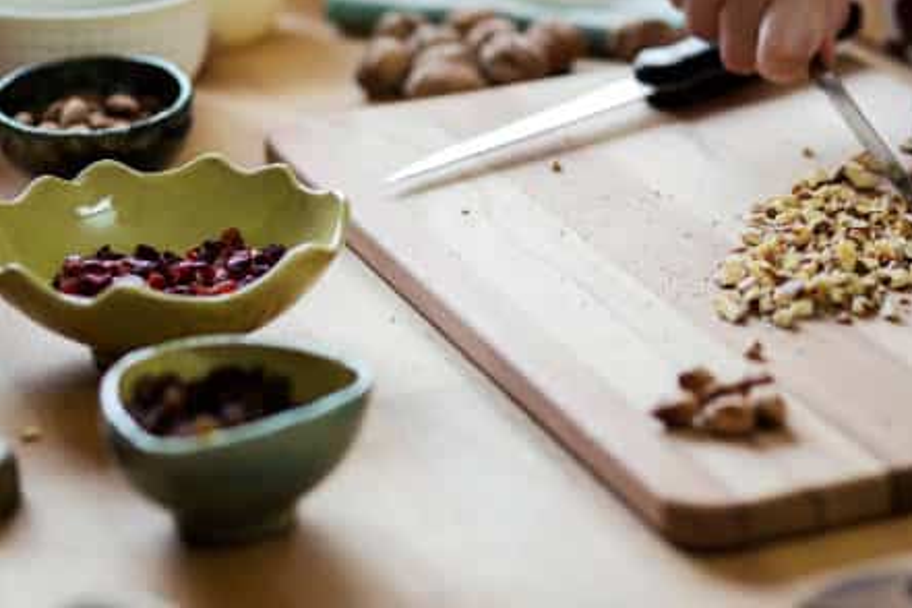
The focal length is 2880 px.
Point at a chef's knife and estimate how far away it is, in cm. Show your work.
Location: (669, 92)
Opposite edges: (387, 178), (850, 96)
Apparent size = √((850 - 387)² + (178 - 96)²) = 470 px
Physical size ≈ 24.6 cm
Distance = focal length × physical size / apparent size = 2880 × 24.6 / 470 = 150.7 cm
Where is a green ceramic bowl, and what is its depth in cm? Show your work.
Location: (245, 453)
Opposite edges: (118, 460), (362, 414)
Apparent size = √((362 - 118)² + (460 - 414)²) = 248 px
Physical size ≈ 9.7 cm
Distance = focal length × physical size / apparent size = 2880 × 9.7 / 248 = 112.6 cm
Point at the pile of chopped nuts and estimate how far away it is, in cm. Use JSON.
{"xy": [832, 251], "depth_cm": 132.5}
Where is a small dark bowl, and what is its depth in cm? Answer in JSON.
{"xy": [92, 143], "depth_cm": 141.9}
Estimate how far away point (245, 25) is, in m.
1.66
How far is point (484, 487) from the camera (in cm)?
118.3
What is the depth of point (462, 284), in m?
1.31
